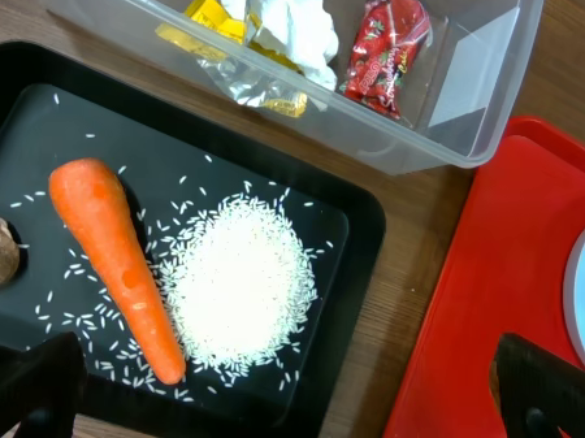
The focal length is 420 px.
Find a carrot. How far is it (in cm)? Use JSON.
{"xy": [85, 185], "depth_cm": 24.4}
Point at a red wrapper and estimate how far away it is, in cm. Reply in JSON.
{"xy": [393, 30], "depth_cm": 32.2}
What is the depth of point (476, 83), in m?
0.293
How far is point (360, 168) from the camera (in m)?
0.335
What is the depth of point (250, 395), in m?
0.292
